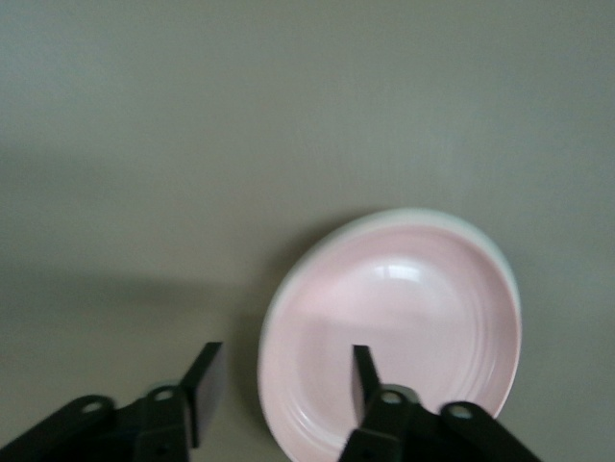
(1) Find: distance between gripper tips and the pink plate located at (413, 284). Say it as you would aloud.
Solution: one hundred twenty-four millimetres
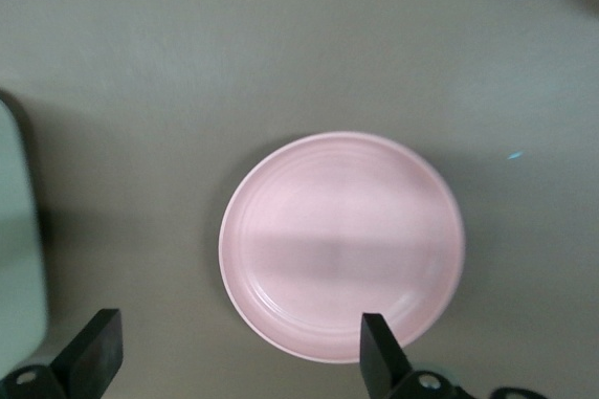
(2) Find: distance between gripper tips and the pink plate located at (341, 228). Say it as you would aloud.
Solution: two hundred four millimetres
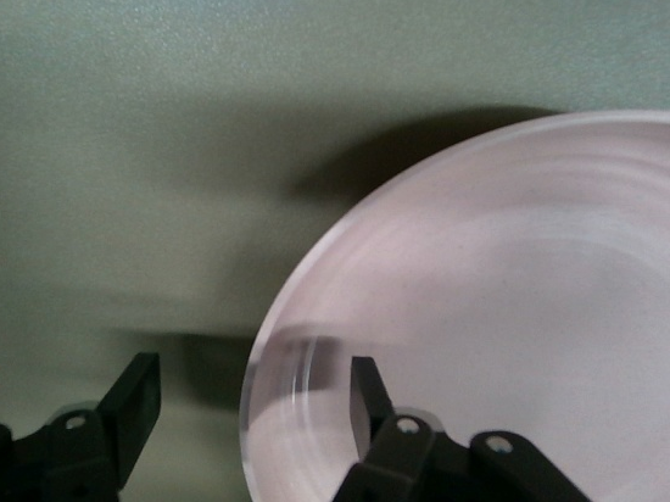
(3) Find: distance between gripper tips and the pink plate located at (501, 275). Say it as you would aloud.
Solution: ninety-two millimetres
